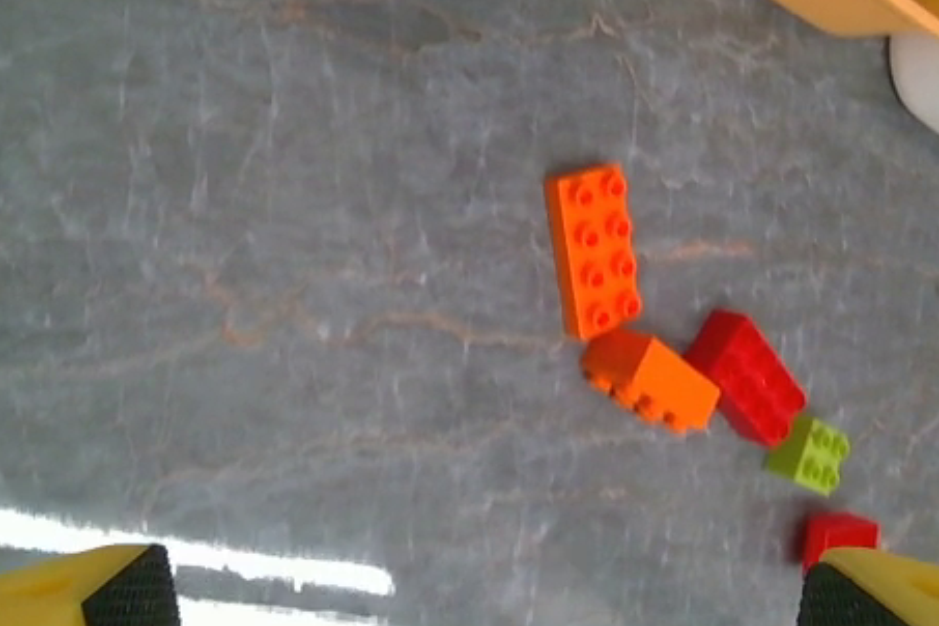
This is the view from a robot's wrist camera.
Q: To check whether a tray fits between them, you run a ruler from the red lego at pixel <761, 405> toward the orange brick at pixel <585, 202>. Which way in the picture does it point, right or left?
A: left
Q: If someone behind the camera can't find the orange brick at pixel <585, 202>, should I say check to the left or right of the red lego at pixel <761, 405>?
A: left
Q: Zoomed in at the top of this image and scrolling down, which of the red lego at pixel <761, 405> or the orange brick at pixel <585, 202> comes into view first?
A: the orange brick
